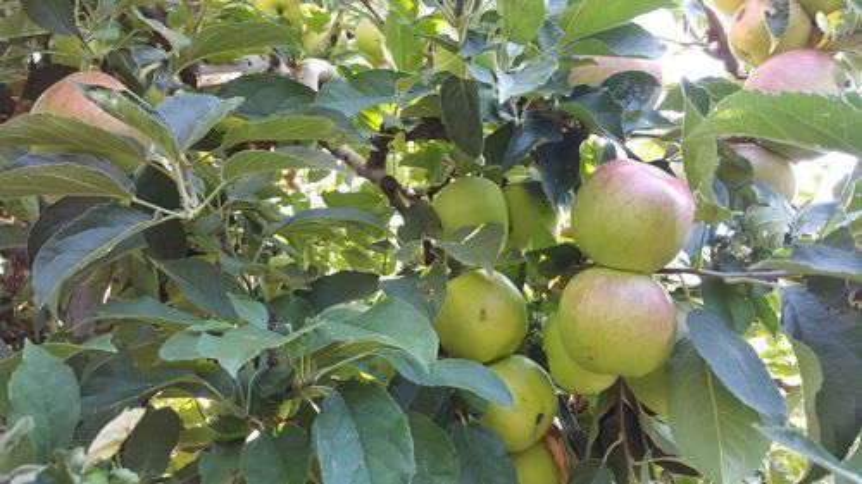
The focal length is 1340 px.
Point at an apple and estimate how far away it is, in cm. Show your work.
Position in the image: (631, 216)
Endpoints: (573, 216), (693, 217)
Size in pixels = sqrt((693 - 573)^2 + (217 - 216)^2) = 120 px
Actual size: about 7.3 cm
Depth = focal length * actual size / size in pixels = 1340 * 7.3 / 120 = 81.5 cm
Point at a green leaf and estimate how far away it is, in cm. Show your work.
Position in the image: (231, 40)
Endpoints: (171, 62), (288, 28)
Size in pixels = sqrt((288 - 171)^2 + (62 - 28)^2) = 122 px
Actual size: about 7.9 cm
Depth = focal length * actual size / size in pixels = 1340 * 7.9 / 122 = 86.8 cm
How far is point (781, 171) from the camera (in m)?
0.943
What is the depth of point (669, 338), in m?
0.801
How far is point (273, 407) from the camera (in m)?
0.752
